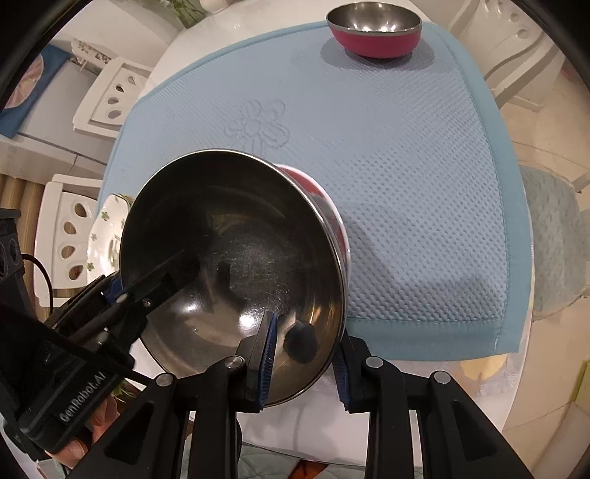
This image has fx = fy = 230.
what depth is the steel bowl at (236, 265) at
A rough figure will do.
14 centimetres
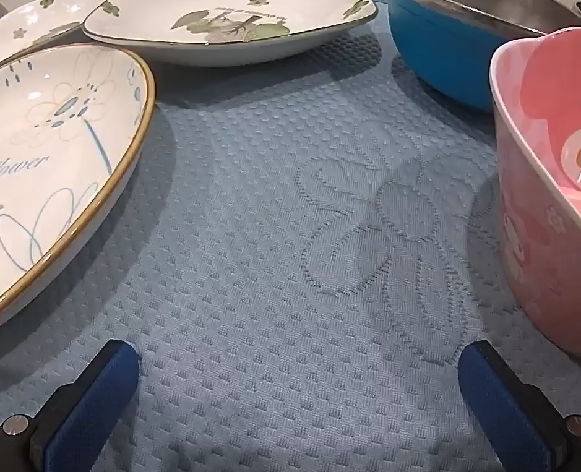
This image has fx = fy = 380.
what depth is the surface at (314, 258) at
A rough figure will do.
13 centimetres
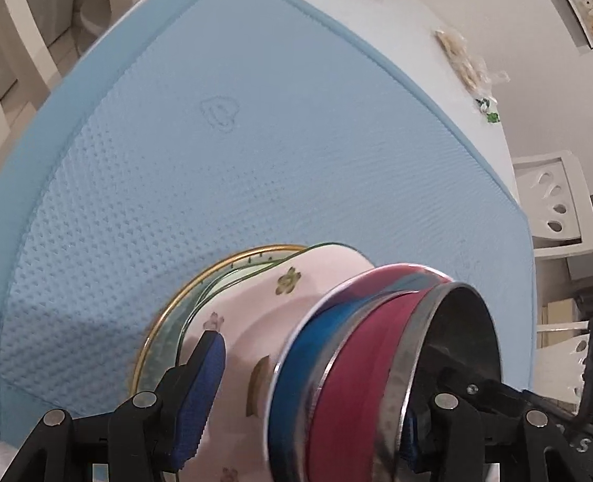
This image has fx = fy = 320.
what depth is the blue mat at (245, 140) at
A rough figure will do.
22 centimetres
